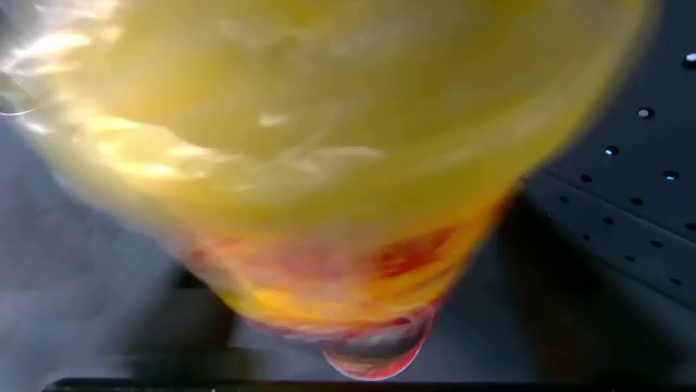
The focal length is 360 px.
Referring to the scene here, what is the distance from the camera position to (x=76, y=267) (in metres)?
0.25

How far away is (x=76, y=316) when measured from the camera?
23.1cm

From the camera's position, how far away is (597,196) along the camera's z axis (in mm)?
202

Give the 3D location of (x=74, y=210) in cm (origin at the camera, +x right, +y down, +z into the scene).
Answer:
(-21.1, 1.1, 27.7)

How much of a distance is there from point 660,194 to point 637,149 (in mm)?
29

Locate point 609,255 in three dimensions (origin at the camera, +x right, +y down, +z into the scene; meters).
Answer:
(0.165, 0.037, 0.224)

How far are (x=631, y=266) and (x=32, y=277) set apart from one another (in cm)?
39.4

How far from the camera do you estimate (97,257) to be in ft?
0.83

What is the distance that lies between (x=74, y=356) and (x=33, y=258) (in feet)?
0.29

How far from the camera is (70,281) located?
24.5cm

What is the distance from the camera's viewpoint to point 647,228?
0.641ft

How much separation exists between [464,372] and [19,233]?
0.33 m

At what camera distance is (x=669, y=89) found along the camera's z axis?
0.480ft

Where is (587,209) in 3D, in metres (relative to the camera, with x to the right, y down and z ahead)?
(0.143, 0.008, 0.211)

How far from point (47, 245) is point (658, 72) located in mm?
374

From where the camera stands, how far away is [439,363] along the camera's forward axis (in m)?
0.20

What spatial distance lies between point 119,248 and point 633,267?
0.34 meters

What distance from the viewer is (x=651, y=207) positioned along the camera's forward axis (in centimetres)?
18.6
